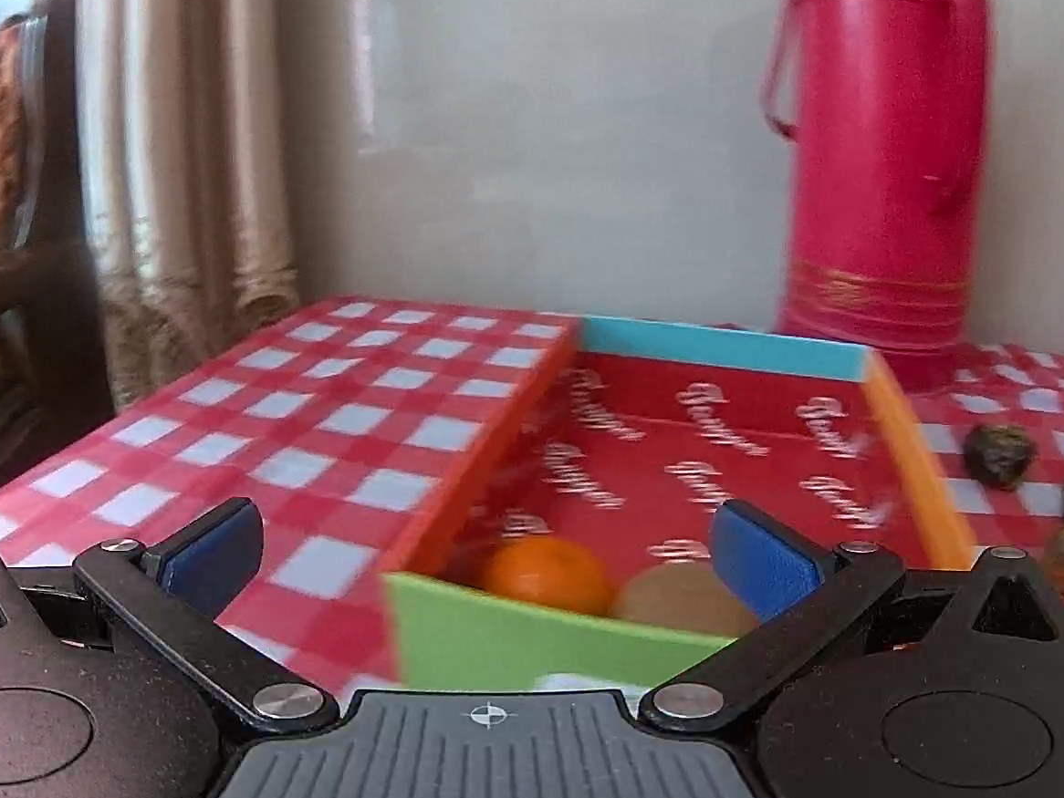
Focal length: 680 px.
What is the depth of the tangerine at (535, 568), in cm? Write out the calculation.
Actual span ≈ 3.9 cm
Edges: (490, 559), (610, 584)
Apparent span = √((610 − 490)² + (584 − 559)²) = 123 px
Depth = focal length × actual span ÷ apparent span = 680 × 3.9 ÷ 123 = 21.6 cm
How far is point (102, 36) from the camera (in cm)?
51.7
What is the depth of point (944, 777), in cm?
4.1
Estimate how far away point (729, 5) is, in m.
0.50
